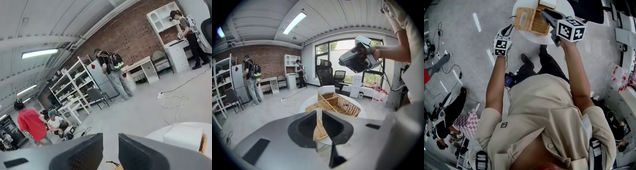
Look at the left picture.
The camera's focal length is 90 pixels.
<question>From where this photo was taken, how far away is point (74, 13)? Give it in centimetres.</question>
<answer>Somewhere near 214.1 centimetres.</answer>
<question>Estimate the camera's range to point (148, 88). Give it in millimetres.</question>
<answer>Around 2406 millimetres.</answer>
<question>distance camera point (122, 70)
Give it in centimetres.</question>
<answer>Estimated at 297.9 centimetres.</answer>
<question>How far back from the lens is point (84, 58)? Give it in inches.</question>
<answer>Depth: 140.8 inches.</answer>
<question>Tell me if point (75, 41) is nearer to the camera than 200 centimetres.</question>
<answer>No.</answer>
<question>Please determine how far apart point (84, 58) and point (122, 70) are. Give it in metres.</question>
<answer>1.701 metres or so.</answer>
